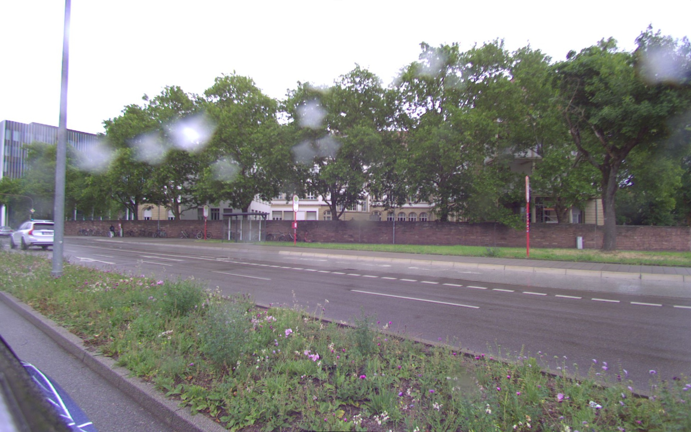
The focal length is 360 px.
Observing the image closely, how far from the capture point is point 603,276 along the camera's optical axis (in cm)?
1166

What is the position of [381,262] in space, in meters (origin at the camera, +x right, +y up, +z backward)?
(1.93, -2.20, -16.85)

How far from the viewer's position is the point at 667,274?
10.7 m

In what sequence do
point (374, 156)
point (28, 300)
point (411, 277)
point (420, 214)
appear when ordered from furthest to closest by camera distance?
point (420, 214)
point (374, 156)
point (411, 277)
point (28, 300)

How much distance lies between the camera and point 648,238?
110 ft

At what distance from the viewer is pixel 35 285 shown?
7607mm

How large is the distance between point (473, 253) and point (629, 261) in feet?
19.8

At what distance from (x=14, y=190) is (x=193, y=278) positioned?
64.3 meters

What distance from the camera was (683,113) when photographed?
14.4 meters

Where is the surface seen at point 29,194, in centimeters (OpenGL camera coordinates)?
(-4725, 304, -5456)

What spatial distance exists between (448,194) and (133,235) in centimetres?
3939

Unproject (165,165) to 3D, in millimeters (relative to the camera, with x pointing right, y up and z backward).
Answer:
(-17649, 4841, -36209)

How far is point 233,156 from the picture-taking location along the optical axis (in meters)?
38.4

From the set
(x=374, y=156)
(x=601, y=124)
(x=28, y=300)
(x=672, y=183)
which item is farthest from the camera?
(x=672, y=183)

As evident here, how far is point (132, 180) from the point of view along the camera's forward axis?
3750cm

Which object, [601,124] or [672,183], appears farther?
[672,183]

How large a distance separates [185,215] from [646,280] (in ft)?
180

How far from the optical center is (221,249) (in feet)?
85.1

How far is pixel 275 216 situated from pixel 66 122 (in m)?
61.7

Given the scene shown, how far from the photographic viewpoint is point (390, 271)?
44.8ft

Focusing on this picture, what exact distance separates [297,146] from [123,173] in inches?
730

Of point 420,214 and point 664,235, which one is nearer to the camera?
point 664,235

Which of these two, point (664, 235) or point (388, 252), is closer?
point (388, 252)
